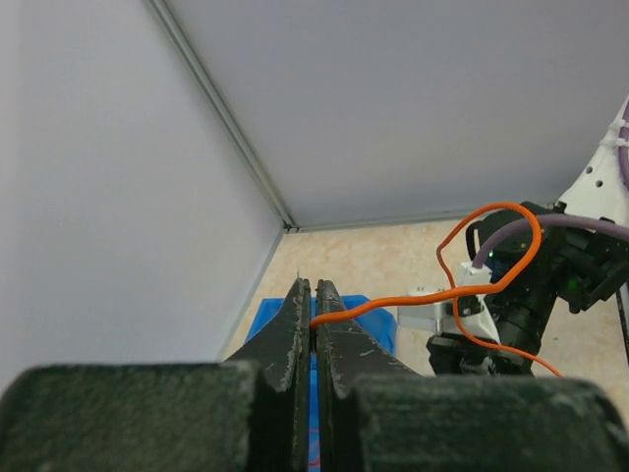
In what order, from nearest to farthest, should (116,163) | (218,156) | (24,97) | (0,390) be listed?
(0,390)
(24,97)
(116,163)
(218,156)

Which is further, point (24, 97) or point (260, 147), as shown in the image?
point (260, 147)

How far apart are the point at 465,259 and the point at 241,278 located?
1.679ft

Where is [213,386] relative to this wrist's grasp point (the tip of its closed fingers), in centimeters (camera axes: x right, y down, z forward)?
(-0.8, -0.7, -11.5)

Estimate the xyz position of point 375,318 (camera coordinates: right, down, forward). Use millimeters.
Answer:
(105, 140, 726)

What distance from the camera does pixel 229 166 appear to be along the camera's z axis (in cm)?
101.0

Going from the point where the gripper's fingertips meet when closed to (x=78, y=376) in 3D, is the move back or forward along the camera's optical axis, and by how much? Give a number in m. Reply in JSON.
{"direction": "back", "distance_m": 0.115}

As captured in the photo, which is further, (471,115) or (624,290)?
(471,115)

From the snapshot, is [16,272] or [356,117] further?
[356,117]

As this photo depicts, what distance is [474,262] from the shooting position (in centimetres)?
35.2

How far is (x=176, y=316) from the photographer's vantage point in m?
0.843

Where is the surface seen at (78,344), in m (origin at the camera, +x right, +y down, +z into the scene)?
(-0.376, 0.173, 0.670)

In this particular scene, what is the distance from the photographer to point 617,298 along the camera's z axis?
2.131 ft

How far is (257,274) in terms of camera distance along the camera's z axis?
106.8cm

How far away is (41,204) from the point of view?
0.635 metres

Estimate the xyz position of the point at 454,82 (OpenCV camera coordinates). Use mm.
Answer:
(256, -281, 773)

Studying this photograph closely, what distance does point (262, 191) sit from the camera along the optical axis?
1107 millimetres

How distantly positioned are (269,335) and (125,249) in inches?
28.94

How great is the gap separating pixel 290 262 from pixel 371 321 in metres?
0.347

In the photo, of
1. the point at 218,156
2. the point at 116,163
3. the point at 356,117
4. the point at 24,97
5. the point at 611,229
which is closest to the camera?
the point at 611,229

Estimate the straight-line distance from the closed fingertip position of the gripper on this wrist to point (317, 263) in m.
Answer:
0.840

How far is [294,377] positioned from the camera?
0.233 feet

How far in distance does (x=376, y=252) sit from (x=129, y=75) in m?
0.605

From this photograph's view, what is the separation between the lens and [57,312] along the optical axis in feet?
2.117

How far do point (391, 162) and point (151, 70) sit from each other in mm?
530

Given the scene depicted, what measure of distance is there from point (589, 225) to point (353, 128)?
2.018 ft

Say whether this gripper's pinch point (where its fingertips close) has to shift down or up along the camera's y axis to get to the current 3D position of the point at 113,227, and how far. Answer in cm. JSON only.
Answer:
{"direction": "up", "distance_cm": 3.4}
